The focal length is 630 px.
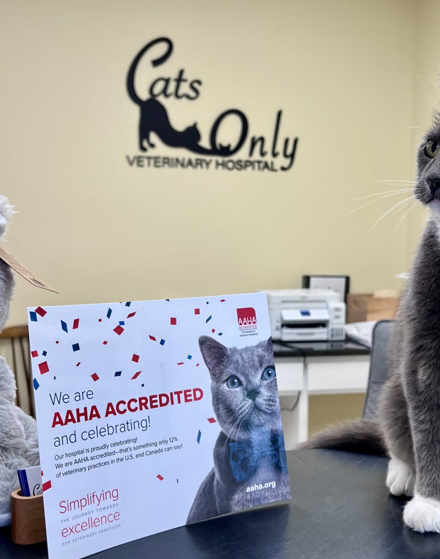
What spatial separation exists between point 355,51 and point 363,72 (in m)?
0.13

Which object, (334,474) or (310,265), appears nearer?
(334,474)

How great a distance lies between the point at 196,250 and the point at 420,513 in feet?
9.21

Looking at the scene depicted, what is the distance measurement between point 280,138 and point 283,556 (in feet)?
10.0

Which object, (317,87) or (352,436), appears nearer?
(352,436)

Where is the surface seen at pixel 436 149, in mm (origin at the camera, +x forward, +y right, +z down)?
(766, 264, -158)

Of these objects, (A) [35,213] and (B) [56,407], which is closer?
(B) [56,407]

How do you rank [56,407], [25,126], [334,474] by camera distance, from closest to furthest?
[56,407] → [334,474] → [25,126]

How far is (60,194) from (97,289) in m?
0.52

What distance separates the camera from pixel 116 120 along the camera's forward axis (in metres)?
3.32

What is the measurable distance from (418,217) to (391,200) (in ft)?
0.80

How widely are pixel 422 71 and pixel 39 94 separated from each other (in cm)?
213

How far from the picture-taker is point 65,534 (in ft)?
2.13

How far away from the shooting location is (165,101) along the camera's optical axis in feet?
11.1

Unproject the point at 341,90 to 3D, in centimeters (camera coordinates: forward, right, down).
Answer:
(360, 69, -108)

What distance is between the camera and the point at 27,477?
2.32 feet

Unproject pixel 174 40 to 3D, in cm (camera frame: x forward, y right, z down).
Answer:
(336, -24, -126)

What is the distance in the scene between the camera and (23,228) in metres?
3.26

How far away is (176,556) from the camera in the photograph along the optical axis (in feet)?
2.24

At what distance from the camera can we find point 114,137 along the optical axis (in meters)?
3.33

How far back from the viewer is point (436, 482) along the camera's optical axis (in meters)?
0.75

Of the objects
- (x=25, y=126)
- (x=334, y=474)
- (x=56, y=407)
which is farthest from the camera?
(x=25, y=126)

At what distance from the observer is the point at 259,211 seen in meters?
3.54
